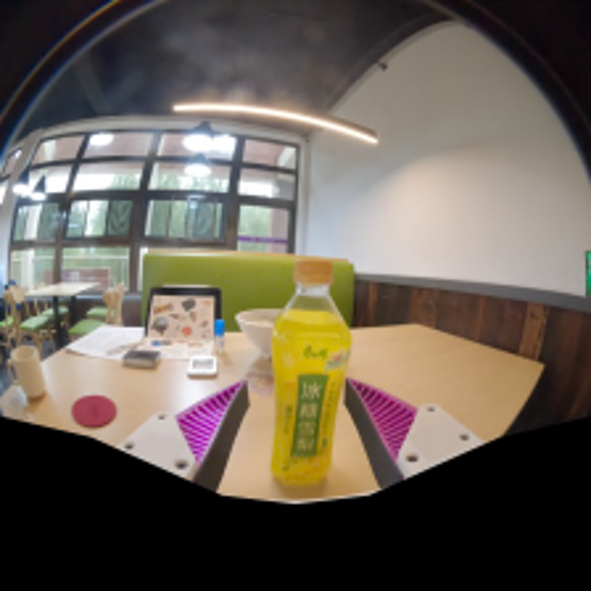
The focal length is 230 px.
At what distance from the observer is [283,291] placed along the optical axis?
4.537ft

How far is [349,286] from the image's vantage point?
1.538m

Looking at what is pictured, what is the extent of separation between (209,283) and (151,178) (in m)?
2.526

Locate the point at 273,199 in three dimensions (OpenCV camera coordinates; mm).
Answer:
(-359, -1426, 3250)

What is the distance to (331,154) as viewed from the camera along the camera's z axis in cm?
241.2

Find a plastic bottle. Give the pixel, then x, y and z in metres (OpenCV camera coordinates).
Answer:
(307, 397), at (0.008, 0.077, 0.161)

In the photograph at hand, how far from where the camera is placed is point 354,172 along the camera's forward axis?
1966 mm

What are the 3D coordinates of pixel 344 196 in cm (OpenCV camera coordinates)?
(48.3, -99.8, 217.7)

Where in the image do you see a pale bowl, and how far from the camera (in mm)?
(259, 325), 495 mm

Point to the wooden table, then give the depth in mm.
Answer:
(449, 370), 455 mm

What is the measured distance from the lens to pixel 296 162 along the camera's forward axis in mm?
3232

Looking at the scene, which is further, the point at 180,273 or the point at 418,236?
the point at 418,236

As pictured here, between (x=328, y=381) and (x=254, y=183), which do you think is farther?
(x=254, y=183)

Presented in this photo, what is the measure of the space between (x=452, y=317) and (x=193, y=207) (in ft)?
10.452

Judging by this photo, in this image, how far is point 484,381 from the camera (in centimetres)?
36.5

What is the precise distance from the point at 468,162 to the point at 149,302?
5.362ft

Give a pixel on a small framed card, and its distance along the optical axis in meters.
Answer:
(186, 317), 0.659 meters

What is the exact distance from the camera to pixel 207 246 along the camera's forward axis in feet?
9.784

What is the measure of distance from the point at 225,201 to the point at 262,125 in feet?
4.400

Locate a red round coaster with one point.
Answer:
(96,410)

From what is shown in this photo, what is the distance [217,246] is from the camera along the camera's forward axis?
9.970 feet
